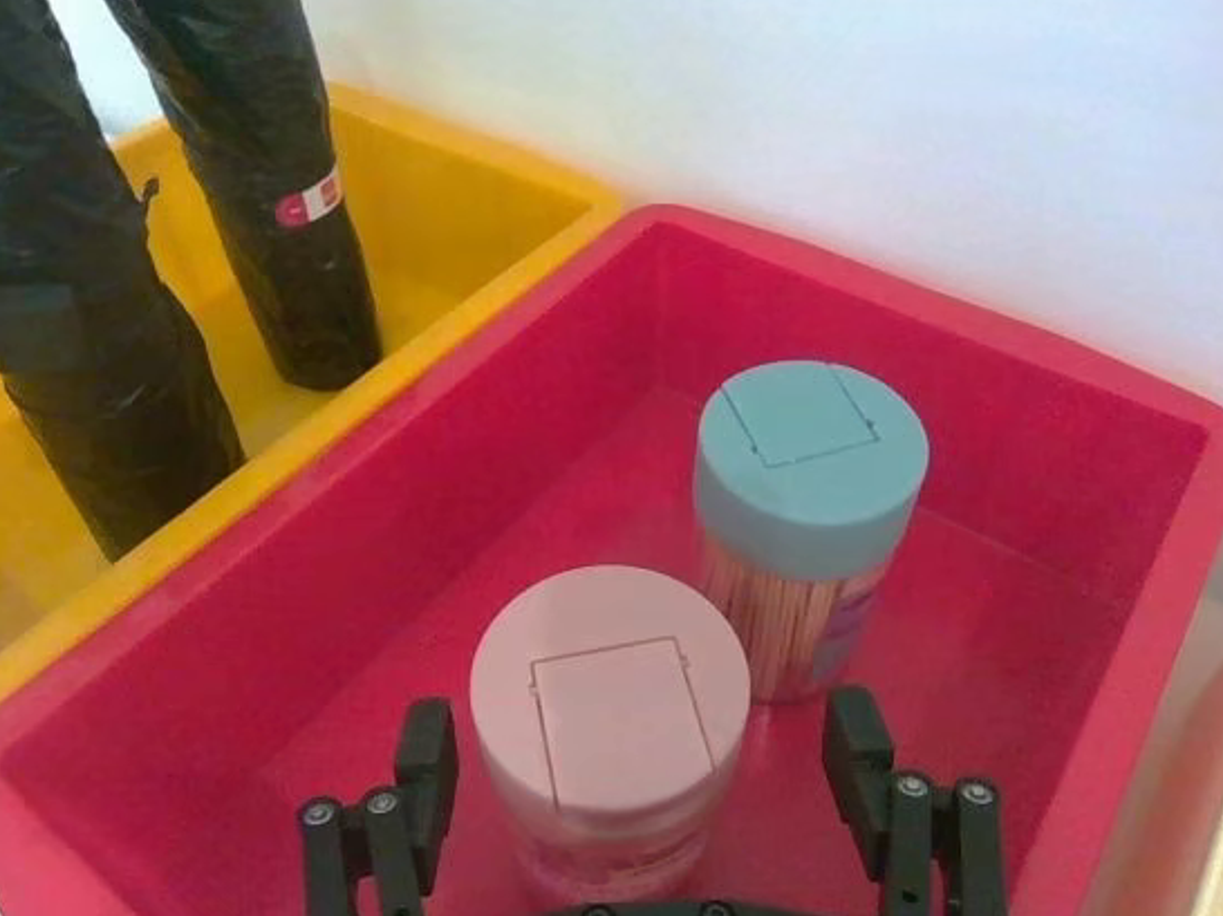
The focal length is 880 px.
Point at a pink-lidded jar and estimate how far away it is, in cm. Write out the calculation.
Pixel: (610, 688)
Endpoints: (486, 762), (746, 702)
Size in the image = √((746 − 486)² + (762 − 702)²) = 267 px
Real size ≈ 4.3 cm
Depth = focal length × real size ÷ size in the image = 880 × 4.3 ÷ 267 = 14.2 cm
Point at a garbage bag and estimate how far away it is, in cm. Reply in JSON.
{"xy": [3, 184], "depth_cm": 16.9}
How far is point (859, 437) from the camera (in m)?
0.19
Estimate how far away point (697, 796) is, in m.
0.14
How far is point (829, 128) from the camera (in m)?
0.24
